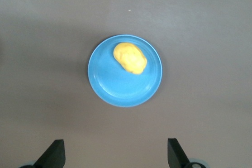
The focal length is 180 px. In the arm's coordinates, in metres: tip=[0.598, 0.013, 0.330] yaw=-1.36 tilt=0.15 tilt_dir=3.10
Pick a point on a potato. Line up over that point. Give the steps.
Potato: pixel (129, 58)
Where the gripper would land: (126, 71)
Error right in the image ~ 0.008 m
Error up in the image ~ 0.036 m
Image right, in the arm's axes = (cos(yaw), sin(yaw)) = (cos(-1.36), sin(-1.36)) = (0.209, -0.978)
Image up, in the arm's axes = (-sin(yaw), cos(yaw)) = (0.978, 0.209)
Move = error right * image right + error up * image up = 0.008 * (0.209, -0.978) + 0.036 * (0.978, 0.209) = (0.037, 0.000) m
Target = tip + move = (0.598, 0.013) + (0.037, 0.000) = (0.635, 0.013) m
Length of the move = sqrt(0.037**2 + 0.000**2) = 0.037 m
Lined up before moving (within 0.02 m)? 0.037 >= 0.02, so no
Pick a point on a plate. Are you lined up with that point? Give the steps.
Plate: pixel (122, 88)
Where the gripper would land: (126, 71)
Error right in the image ~ -0.014 m
Error up in the image ~ -0.056 m
Image right, in the arm's axes = (cos(yaw), sin(yaw)) = (cos(-1.36), sin(-1.36)) = (0.209, -0.978)
Image up, in the arm's axes = (-sin(yaw), cos(yaw)) = (0.978, 0.209)
Move = error right * image right + error up * image up = -0.014 * (0.209, -0.978) + (-0.056) * (0.978, 0.209) = (-0.058, 0.002) m
Target = tip + move = (0.598, 0.013) + (-0.058, 0.002) = (0.540, 0.015) m
Length of the move = sqrt((-0.058)**2 + 0.002**2) = 0.058 m
Lined up (within 0.02 m)? 0.058 >= 0.02, so no
